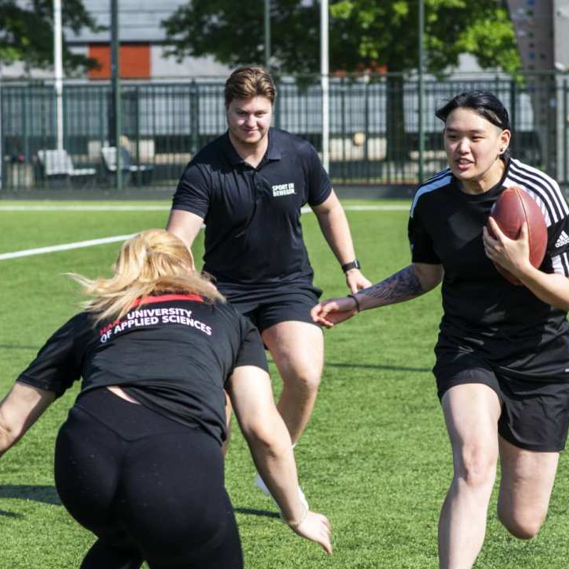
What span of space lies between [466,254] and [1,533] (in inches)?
98.4

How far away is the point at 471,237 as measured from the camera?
185 inches

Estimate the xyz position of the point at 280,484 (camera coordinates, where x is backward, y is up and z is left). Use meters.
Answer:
(-3.94, -0.58, 0.01)

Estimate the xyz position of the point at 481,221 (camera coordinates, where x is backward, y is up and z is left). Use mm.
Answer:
(-4712, 220, -686)

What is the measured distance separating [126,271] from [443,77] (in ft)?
93.7

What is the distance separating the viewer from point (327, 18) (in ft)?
118

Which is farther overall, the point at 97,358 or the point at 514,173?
the point at 514,173

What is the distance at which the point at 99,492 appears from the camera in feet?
11.1

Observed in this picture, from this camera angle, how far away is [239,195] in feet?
20.6

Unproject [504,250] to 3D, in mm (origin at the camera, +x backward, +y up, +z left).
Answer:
(-4441, 111, -721)

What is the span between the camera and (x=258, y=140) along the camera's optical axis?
6219 millimetres

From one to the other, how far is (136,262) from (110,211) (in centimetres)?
2243

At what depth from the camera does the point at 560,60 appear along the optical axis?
30.2 metres

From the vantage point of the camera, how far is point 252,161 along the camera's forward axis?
20.8 feet

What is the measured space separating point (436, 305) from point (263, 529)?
7372mm

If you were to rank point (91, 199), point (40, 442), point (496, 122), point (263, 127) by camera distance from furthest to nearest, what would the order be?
point (91, 199), point (40, 442), point (263, 127), point (496, 122)

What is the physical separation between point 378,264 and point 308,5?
26.8m

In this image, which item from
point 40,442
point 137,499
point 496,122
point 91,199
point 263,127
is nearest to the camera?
point 137,499

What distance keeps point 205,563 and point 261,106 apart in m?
3.09

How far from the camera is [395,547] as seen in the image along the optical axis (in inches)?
220

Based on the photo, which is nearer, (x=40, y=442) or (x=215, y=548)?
(x=215, y=548)

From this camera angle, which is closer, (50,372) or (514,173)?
(50,372)

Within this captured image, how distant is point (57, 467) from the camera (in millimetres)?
3473
